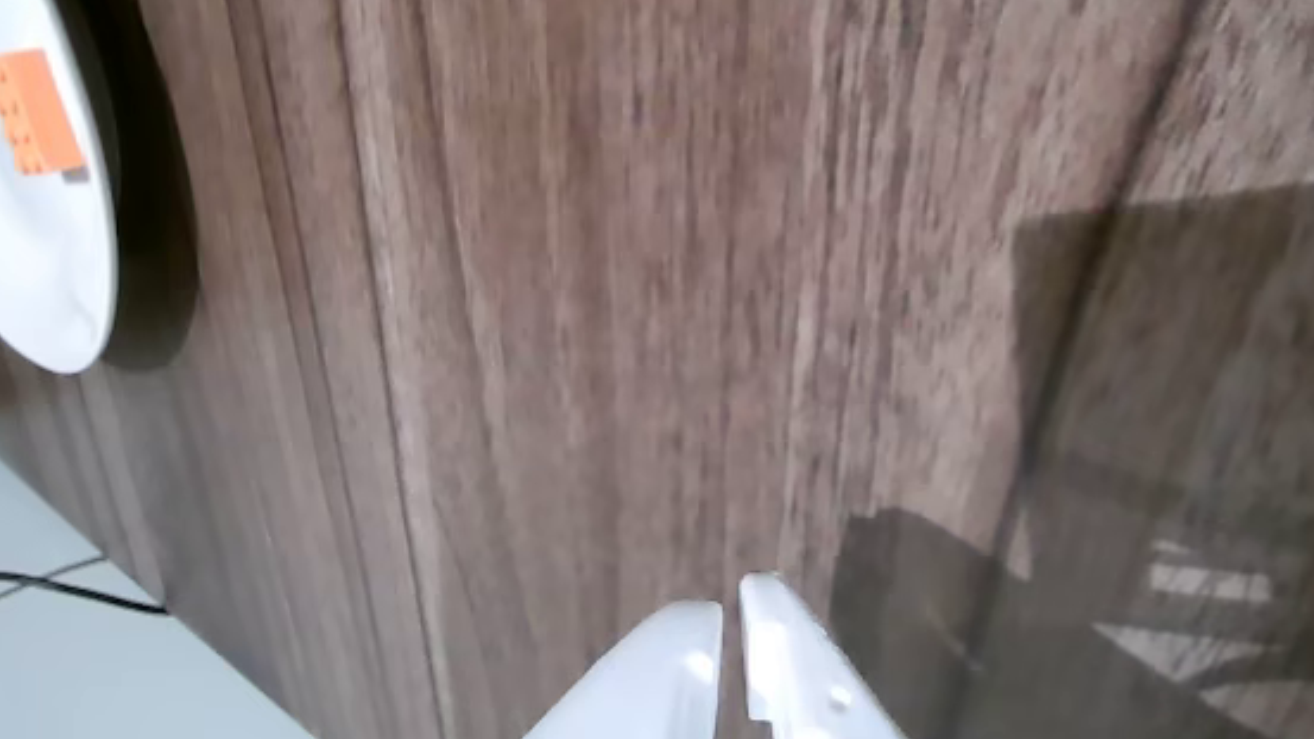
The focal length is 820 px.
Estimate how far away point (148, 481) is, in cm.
34.6
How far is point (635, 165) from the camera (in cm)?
14.0
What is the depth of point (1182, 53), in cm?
9.0
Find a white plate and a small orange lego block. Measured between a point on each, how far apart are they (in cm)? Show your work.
White plate: pixel (60, 288), depth ~ 28.8 cm
Small orange lego block: pixel (32, 115), depth ~ 24.0 cm
Difference in the image plane ~ 5.5 cm
Depth difference = 28.8 - 24.0 = 4.8 cm
Straight-line distance = sqrt(difference in the image plane**2 + depth difference**2) = sqrt(5.5**2 + 4.8**2) = 7.3 cm
